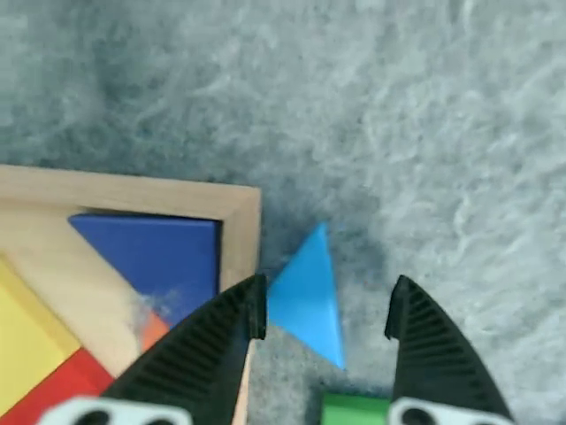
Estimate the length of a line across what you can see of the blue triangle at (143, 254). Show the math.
Physical size ≈ 2.8 cm
Edge pixels: (122, 276), (181, 218)
Size in the image = √((181 − 122)² + (276 − 218)²) = 83 px
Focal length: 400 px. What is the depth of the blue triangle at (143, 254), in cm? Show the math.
Distance = focal length × physical size / size in the image = 400 × 2.8 / 83 = 13.5 cm
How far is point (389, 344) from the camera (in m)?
0.133
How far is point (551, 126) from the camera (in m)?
0.116
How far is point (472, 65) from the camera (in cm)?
11.6
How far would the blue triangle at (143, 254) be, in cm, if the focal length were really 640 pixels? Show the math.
Distance = focal length × physical size / size in the image = 640 × 2.8 / 83 = 21.6 cm
